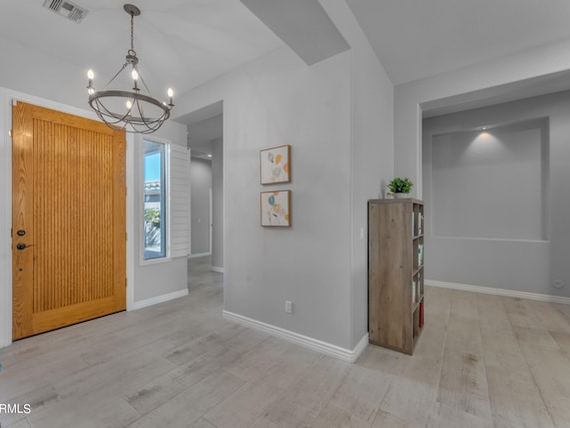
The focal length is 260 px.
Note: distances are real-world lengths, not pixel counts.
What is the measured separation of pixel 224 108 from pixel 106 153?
1.63 m

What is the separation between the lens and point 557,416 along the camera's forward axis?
5.64 ft

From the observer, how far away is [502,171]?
437cm

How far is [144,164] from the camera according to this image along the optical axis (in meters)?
3.70

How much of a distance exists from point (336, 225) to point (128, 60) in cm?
232

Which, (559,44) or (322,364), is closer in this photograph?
(322,364)

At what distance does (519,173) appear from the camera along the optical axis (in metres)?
4.26

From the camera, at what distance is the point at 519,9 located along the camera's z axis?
230cm

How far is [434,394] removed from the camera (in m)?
1.91

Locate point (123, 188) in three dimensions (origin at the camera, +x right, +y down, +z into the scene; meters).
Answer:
(-2.16, -0.34, 3.47)

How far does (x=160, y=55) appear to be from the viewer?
9.53ft

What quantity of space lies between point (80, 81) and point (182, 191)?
181cm

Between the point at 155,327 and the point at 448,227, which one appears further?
the point at 448,227

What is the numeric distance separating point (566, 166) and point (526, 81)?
72.3 inches

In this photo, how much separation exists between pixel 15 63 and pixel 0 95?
394 mm

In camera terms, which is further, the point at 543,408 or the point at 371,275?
the point at 371,275

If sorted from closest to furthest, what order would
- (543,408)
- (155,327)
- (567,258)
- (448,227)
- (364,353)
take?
(543,408), (364,353), (155,327), (567,258), (448,227)

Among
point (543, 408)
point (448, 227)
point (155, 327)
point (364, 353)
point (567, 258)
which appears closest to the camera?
point (543, 408)

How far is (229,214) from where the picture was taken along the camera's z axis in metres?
3.24

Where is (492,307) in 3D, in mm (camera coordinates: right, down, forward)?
(2837, 1277, 3662)

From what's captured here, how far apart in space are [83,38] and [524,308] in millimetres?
6192

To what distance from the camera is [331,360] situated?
2342mm

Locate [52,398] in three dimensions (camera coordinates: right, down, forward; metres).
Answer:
(-1.65, 1.30, 1.82)
